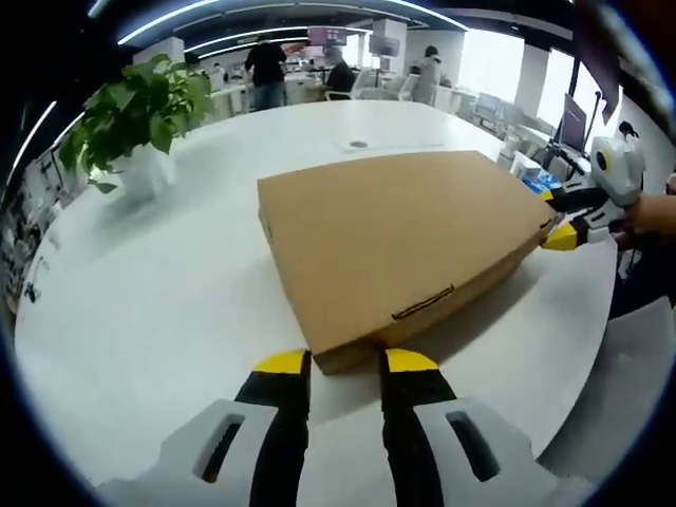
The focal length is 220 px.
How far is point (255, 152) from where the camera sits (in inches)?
17.24

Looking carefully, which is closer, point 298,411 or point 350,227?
point 298,411

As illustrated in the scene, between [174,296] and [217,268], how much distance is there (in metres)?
0.063

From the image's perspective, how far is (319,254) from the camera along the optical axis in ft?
0.402

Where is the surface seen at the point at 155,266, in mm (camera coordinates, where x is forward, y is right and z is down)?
(218, -256, 21)

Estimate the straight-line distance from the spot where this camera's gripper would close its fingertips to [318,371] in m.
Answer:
0.060

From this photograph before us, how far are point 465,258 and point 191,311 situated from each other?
0.814ft

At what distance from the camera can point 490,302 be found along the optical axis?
20.1 centimetres

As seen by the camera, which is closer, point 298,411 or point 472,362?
point 298,411

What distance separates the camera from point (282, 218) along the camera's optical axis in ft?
0.464

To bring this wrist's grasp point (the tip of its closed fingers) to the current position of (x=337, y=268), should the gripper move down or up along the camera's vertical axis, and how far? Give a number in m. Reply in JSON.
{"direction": "up", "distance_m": 0.041}

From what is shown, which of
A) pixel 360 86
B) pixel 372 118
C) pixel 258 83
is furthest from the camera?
pixel 360 86

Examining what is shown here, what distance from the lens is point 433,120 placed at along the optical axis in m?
0.703

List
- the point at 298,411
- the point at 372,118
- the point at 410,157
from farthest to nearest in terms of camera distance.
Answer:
the point at 372,118 > the point at 410,157 > the point at 298,411

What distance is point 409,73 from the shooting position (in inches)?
89.56

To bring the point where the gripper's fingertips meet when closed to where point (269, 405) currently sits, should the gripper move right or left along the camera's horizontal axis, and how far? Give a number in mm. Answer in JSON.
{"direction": "left", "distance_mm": 24}

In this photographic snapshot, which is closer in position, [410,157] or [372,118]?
[410,157]

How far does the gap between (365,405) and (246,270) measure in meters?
0.176

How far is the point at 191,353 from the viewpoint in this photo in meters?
0.155

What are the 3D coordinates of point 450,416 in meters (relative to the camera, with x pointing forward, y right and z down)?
(0.052, 0.034, 0.054)

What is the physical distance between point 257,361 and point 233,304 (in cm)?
6.4

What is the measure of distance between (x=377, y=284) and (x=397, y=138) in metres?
0.510

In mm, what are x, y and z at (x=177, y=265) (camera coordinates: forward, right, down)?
(222, -211, 18)

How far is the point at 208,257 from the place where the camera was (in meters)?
0.233

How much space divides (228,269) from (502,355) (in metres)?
0.300

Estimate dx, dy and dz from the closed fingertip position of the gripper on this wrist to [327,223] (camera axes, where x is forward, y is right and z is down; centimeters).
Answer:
(1.4, -0.9, -6.8)

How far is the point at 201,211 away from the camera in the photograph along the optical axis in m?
0.293
